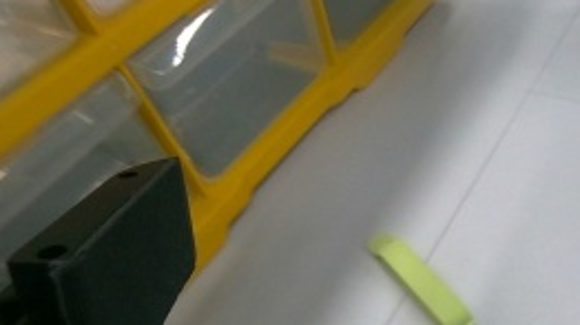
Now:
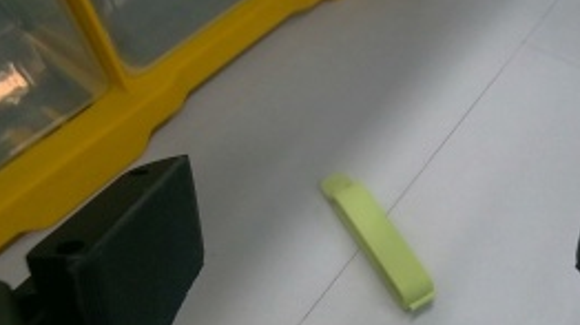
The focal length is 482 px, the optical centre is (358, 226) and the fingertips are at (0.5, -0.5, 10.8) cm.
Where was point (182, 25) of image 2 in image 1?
[240, 137]
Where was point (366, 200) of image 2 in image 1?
[406, 251]
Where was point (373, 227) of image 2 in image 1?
[414, 273]
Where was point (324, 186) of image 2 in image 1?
[369, 246]
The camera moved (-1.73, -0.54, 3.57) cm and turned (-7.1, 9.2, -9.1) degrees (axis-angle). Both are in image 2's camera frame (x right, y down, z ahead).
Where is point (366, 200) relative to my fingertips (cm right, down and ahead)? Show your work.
Match in image 1: (406, 251)
Lens distortion: small
With the camera's turn undone = (406, 251) rotated by (7.1, -9.2, 9.1) degrees = (329, 192)
Disparity in x = 329 - 366 = -37 px
Pixels from centre = 329 - 358 = -29 px
Depth = (focal length * move right - pixels from centre * move ahead) / disparity = (482 * (-1.73) - (-29) * 3.57) / (-37) = (-833.86 - (-103.53)) / (-37) = -730.33 / (-37) = 19.7 cm
Right of the camera = (x - centre x) * depth / focal length = (366 - 358) * 19.7 / 482 = 0.3 cm
Down from the camera = (y - centre y) * depth / focal length = (200 - 226) * 19.7 / 482 = -1.1 cm
Offset = (right, down, depth) - fingertips = (0.3, -1.1, 19.7) - (0.5, -0.5, 10.8) = (-0.2, -0.6, 8.9) cm
If I closed now, would that point be between the fingertips? no
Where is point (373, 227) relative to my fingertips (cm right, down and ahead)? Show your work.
Match in image 1: (414, 273)
Lens distortion: small
With the camera's turn undone = (414, 273) rotated by (7.1, -9.2, 9.1) degrees = (333, 215)
Disparity in x = 333 - 373 = -40 px
Pixels from centre = 333 - 358 = -25 px
Depth = (focal length * move right - pixels from centre * move ahead) / disparity = (482 * (-1.73) - (-25) * 3.57) / (-40) = (-833.86 - (-89.25)) / (-40) = -744.61 / (-40) = 18.6 cm
Right of the camera = (x - centre x) * depth / focal length = (373 - 358) * 18.6 / 482 = 0.6 cm
Down from the camera = (y - centre y) * depth / focal length = (227 - 226) * 18.6 / 482 = 0.0 cm
Offset = (right, down, depth) - fingertips = (0.6, 0.0, 18.6) - (0.5, -0.5, 10.8) = (0.1, 0.5, 7.8) cm
If I closed now, would that point be between the fingertips? no
